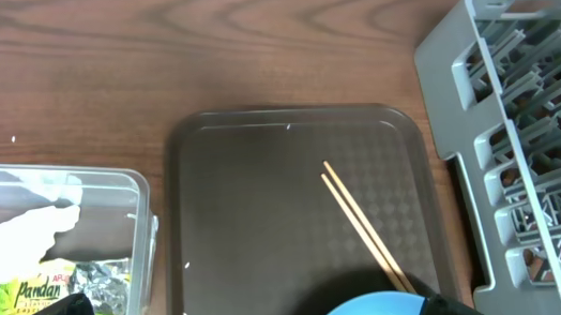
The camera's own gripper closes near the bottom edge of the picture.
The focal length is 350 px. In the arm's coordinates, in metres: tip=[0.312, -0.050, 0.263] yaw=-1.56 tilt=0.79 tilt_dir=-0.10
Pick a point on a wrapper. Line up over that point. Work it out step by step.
Wrapper: at (33, 297)
Spot straight below the gripper: (228, 308)
Gap right in the image ~ -0.185 m
Gap up in the image ~ 0.006 m
Image right, in the arm's axes = (cos(yaw), sin(yaw)) = (cos(-1.56), sin(-1.56)) = (0.011, -1.000)
Image up, in the arm's axes = (-sin(yaw), cos(yaw)) = (1.000, 0.011)
Move = gap right * image right + gap up * image up = -0.185 * (0.011, -1.000) + 0.006 * (1.000, 0.011) = (0.004, 0.185) m
New position = tip + move = (0.312, -0.050) + (0.004, 0.185) = (0.316, 0.135) m
Length of the move = sqrt(0.004**2 + 0.185**2) = 0.185 m
Lined up to begin with (within 0.02 m)? 0.185 >= 0.02, so no
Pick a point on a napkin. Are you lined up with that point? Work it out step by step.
Napkin: at (12, 238)
Spot straight below the gripper: (228, 308)
Gap right in the image ~ -0.207 m
Gap up in the image ~ 0.059 m
Image right, in the arm's axes = (cos(yaw), sin(yaw)) = (cos(-1.56), sin(-1.56)) = (0.011, -1.000)
Image up, in the arm's axes = (-sin(yaw), cos(yaw)) = (1.000, 0.011)
Move = gap right * image right + gap up * image up = -0.207 * (0.011, -1.000) + 0.059 * (1.000, 0.011) = (0.057, 0.208) m
New position = tip + move = (0.312, -0.050) + (0.057, 0.208) = (0.369, 0.158) m
Length of the move = sqrt(0.057**2 + 0.208**2) = 0.216 m
Lined up (within 0.02 m)? 0.216 >= 0.02, so no
